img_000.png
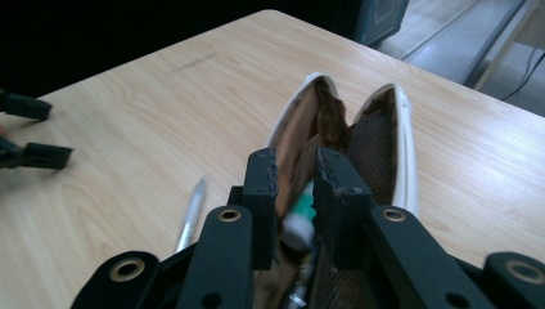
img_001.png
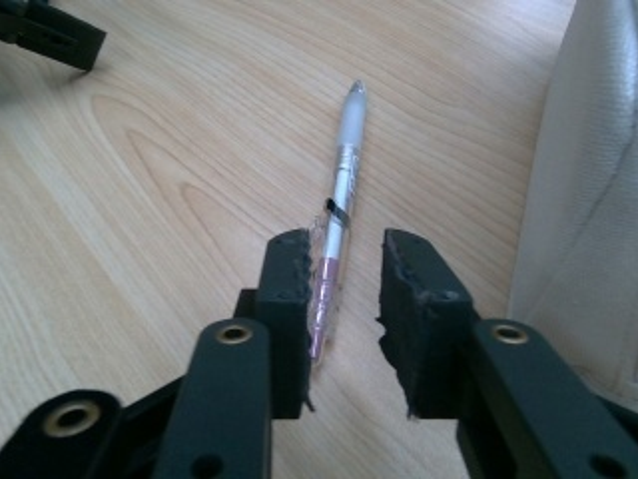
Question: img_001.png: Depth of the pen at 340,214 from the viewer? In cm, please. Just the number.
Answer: 16.9

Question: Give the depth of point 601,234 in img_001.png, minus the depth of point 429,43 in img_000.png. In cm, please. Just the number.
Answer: -173.3

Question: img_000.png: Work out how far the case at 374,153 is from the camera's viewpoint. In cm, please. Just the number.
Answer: 20.7

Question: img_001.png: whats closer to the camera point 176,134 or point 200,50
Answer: point 176,134

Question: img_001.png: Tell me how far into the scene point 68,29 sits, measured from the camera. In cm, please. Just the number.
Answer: 21.5

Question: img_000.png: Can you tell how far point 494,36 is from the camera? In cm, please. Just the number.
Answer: 131.8

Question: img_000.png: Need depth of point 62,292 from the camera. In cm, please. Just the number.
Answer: 21.2

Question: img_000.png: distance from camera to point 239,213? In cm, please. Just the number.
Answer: 7.1

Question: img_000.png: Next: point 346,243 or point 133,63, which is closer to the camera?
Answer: point 346,243

